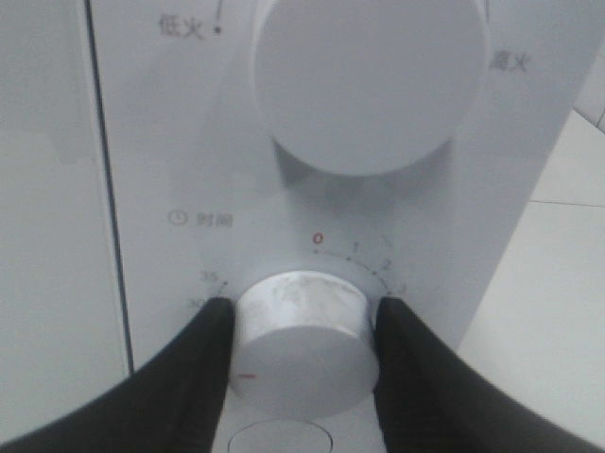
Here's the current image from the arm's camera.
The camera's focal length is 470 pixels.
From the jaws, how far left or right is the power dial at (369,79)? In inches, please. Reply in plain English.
Just about 0.4 in right.
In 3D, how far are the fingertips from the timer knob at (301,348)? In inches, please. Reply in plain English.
Something like 0.6 in.
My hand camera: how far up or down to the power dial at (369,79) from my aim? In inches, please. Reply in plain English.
Jog 2.6 in up.
